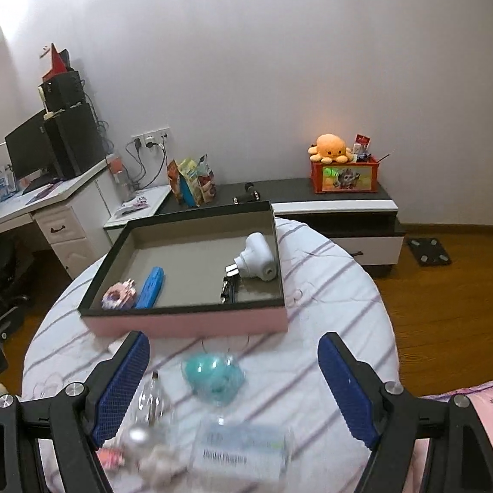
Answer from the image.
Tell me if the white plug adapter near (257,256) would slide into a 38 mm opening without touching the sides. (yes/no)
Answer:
No.
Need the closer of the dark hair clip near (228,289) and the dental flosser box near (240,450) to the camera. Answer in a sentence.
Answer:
Between the dental flosser box near (240,450) and the dark hair clip near (228,289), the nearer to the camera turns out to be the dental flosser box.
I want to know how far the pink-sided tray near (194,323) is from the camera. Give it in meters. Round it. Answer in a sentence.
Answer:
The z-distance from the camera to the pink-sided tray near (194,323) is 0.31 m.
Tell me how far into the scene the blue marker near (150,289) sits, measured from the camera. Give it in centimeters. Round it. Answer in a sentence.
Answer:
The z-distance from the camera to the blue marker near (150,289) is 39 cm.
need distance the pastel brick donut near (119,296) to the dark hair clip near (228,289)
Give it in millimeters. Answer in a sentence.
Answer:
The distance from the pastel brick donut near (119,296) to the dark hair clip near (228,289) is 172 mm.
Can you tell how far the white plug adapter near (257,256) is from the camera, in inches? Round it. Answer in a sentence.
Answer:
The white plug adapter near (257,256) appears at a camera distance of 14 in.
